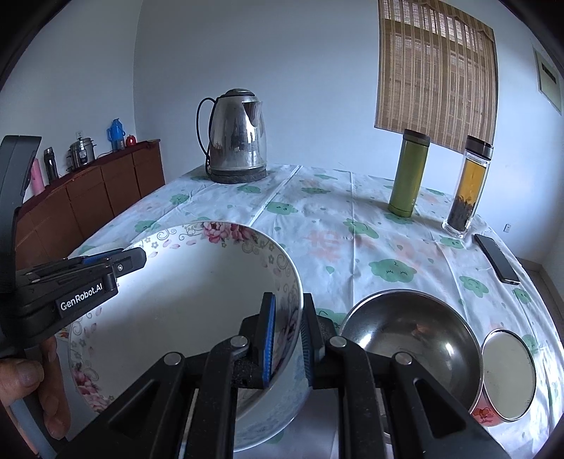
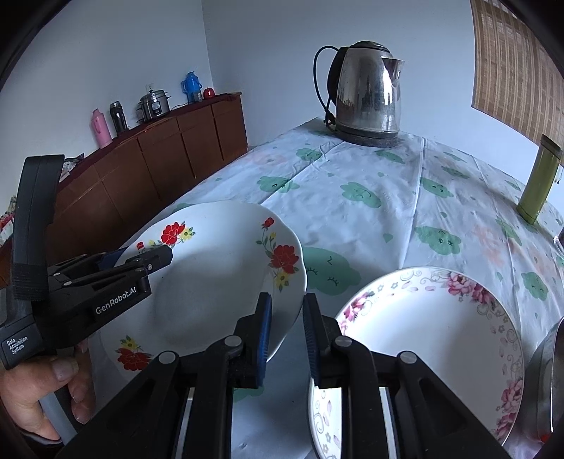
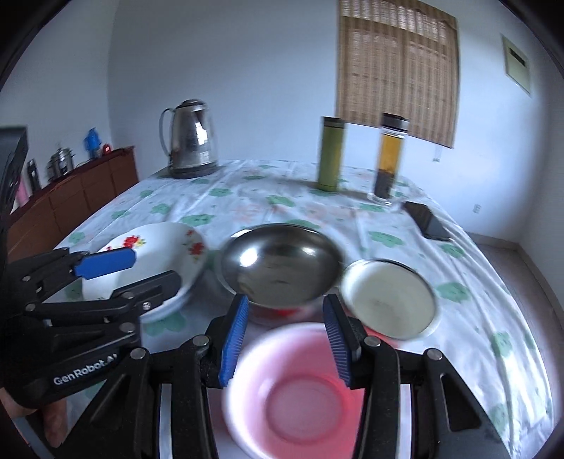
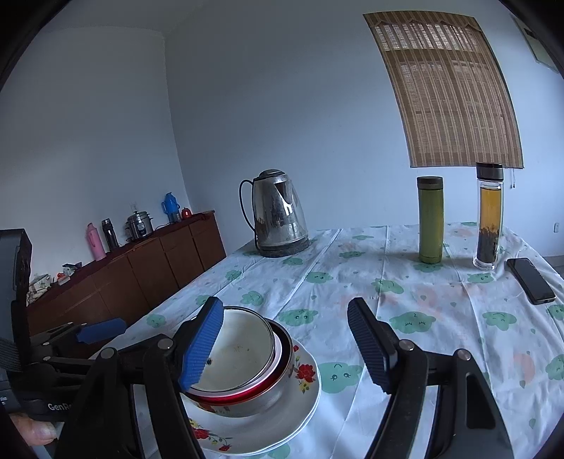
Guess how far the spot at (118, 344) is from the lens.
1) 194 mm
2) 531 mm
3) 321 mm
3)
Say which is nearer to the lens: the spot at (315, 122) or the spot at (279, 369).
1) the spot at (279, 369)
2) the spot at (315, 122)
1)
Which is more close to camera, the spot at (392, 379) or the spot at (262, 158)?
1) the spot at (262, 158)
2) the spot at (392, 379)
2)
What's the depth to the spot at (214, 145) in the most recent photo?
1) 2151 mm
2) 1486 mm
1)
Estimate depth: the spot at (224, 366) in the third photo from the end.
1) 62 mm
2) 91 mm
1)
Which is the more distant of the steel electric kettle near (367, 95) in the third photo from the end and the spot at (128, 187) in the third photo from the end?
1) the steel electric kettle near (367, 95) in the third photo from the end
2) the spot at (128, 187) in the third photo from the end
2)
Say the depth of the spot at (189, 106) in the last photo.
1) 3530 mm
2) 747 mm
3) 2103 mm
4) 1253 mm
3)
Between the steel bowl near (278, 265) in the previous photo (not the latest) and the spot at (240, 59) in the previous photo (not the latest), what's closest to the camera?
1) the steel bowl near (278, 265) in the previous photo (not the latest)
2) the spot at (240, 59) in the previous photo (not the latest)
1)
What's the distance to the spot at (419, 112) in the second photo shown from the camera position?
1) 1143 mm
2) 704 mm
1)
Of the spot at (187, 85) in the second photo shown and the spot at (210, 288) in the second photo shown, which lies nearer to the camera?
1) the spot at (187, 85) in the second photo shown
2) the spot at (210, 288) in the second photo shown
2)
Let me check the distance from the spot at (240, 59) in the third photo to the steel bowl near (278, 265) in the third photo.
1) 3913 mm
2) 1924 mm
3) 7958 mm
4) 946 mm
2)
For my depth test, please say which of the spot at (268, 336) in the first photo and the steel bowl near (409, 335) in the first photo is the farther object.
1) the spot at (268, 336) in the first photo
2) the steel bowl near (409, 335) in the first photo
2)
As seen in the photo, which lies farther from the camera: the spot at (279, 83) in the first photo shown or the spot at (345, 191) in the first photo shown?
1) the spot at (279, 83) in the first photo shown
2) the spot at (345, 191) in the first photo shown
1)
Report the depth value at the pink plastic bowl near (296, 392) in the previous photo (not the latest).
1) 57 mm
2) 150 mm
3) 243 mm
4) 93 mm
2)
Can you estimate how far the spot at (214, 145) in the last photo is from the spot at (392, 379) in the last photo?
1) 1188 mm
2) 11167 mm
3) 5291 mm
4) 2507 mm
4)
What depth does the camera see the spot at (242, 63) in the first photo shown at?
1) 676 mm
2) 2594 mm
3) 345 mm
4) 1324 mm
4)
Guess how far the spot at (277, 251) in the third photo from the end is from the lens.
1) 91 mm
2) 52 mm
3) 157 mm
3)
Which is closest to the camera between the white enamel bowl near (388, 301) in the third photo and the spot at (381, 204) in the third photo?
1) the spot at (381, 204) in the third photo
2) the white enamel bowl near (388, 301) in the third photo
2)
